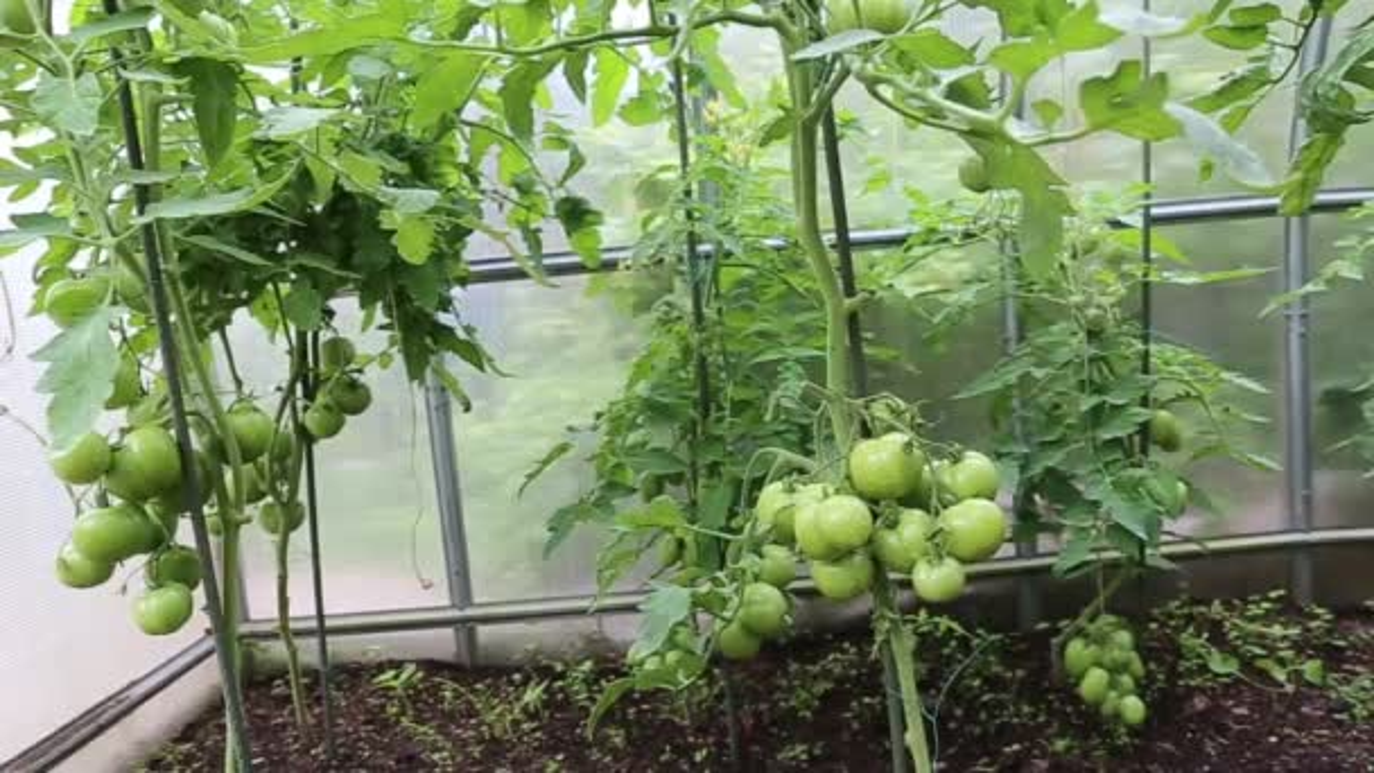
What depth does the camera see the green tomato near 114,534 at?
Answer: around 49.8 in
How far is the green leaf near 215,202 from me, looking through this camera?
Answer: around 44.0 in
Report the depth value at the tomato leaf near 77,376.
Answer: around 40.7 in
how far away is point 107,541 from the camera in this shot
Answer: around 49.7 in
